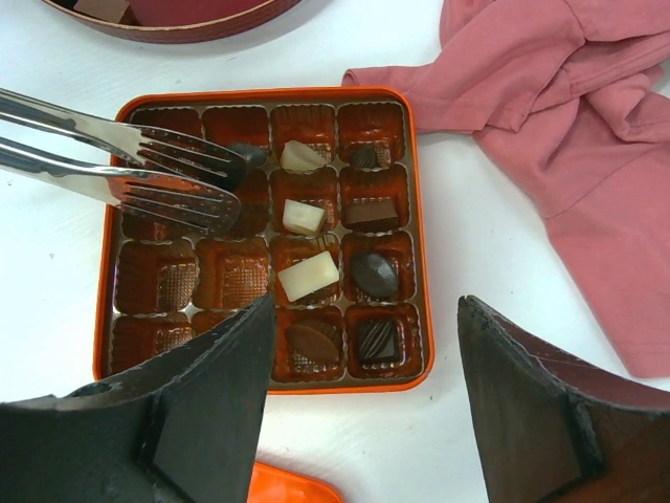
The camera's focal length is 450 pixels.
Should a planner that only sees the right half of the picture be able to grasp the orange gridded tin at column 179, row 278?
no

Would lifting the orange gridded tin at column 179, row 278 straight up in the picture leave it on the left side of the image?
yes

